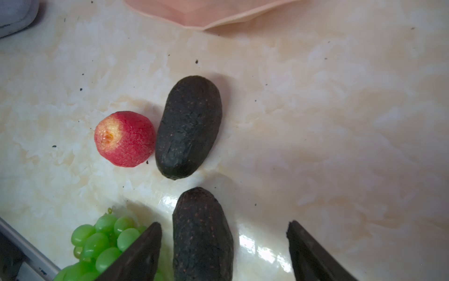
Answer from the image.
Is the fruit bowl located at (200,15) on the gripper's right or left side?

That's left.

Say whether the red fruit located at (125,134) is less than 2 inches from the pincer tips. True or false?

False

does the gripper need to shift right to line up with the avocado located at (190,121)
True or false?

False

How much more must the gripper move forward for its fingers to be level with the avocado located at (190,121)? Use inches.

2.2 inches along the approach axis.

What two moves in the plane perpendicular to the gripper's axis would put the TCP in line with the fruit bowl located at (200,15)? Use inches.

Move 0.8 inches to the left and 4.7 inches up.

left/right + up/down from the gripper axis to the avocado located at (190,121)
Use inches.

In the gripper frame, pointing the fingers straight at the avocado located at (190,121) calls for a shift of 0.9 inches to the left and 1.7 inches up.

